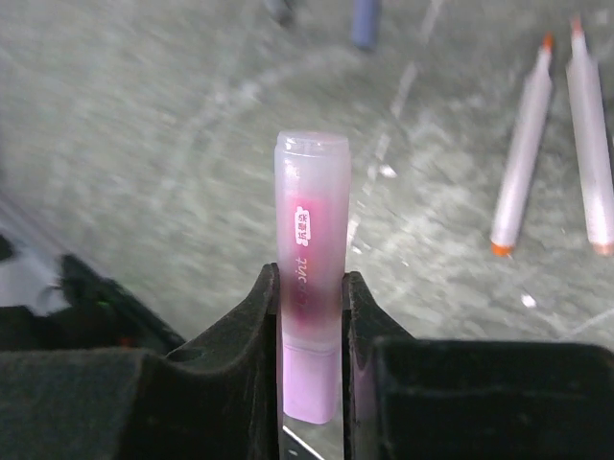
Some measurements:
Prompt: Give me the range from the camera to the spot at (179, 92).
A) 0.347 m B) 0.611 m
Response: A) 0.347 m

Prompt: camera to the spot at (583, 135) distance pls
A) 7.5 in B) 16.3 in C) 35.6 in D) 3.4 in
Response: A) 7.5 in

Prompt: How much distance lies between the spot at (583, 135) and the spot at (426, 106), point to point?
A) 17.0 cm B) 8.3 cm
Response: B) 8.3 cm

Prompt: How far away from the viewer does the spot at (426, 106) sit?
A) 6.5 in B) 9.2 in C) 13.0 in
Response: B) 9.2 in

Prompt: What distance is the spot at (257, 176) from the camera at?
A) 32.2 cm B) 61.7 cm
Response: A) 32.2 cm

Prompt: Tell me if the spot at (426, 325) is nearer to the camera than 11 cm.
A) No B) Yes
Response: A) No

